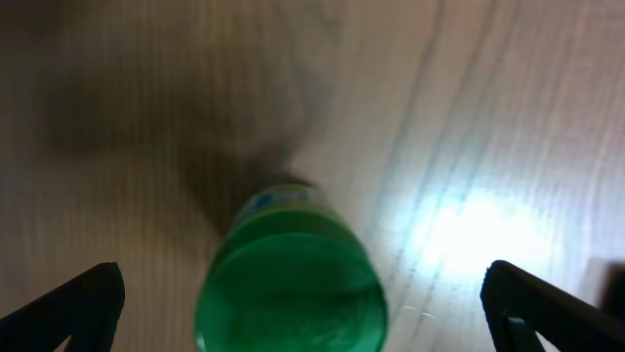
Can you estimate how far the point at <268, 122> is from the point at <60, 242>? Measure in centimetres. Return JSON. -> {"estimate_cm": 13.7}
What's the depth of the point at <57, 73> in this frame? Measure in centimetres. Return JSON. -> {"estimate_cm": 16.5}
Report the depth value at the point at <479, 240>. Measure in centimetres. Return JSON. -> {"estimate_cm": 19.5}
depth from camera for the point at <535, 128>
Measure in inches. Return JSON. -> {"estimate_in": 7.3}
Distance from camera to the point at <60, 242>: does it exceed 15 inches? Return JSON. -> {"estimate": false}
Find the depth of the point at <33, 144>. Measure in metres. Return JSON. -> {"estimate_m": 0.169}
